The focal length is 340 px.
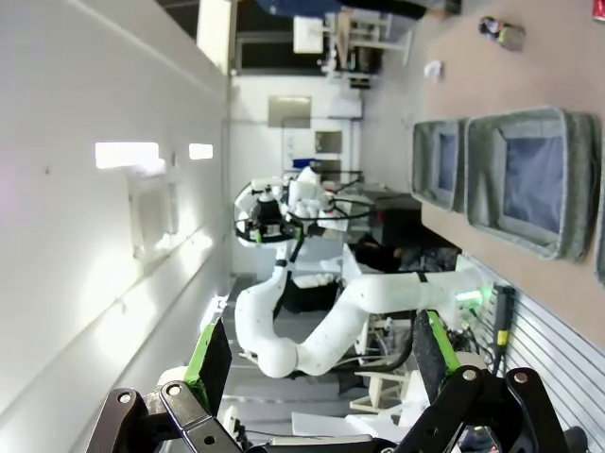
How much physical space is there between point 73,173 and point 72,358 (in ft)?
3.915

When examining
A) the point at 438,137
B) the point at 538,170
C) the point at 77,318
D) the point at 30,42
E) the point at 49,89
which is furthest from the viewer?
the point at 77,318

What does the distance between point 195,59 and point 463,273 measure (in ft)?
14.996

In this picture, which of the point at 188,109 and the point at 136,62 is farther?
the point at 188,109

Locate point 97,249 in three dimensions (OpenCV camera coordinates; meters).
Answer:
(-1.446, 0.109, 2.205)

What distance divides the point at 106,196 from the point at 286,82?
4855mm

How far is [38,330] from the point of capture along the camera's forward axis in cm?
150.1

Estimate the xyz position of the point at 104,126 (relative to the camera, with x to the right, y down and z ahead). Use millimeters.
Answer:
(-1468, -809, 2244)

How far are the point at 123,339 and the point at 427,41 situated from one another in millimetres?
3863

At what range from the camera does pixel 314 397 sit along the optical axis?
11.105 ft

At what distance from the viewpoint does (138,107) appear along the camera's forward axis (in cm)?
277.7

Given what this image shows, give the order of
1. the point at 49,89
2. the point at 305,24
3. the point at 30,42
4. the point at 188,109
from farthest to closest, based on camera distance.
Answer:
the point at 305,24, the point at 188,109, the point at 49,89, the point at 30,42

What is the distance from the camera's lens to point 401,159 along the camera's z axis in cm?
410.9

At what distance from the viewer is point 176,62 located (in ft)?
11.626

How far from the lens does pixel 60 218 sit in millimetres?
1772

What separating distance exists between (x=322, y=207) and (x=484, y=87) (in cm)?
149.3

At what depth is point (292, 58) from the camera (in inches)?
243.90

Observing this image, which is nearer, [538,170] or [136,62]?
[538,170]

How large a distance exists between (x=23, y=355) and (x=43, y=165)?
1.073m

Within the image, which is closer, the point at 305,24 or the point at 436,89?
the point at 436,89

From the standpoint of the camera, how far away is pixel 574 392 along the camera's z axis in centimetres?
49.3

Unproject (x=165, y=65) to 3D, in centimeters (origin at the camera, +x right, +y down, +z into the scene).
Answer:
(-145.1, -183.2, 327.4)

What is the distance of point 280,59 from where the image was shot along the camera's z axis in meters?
6.200
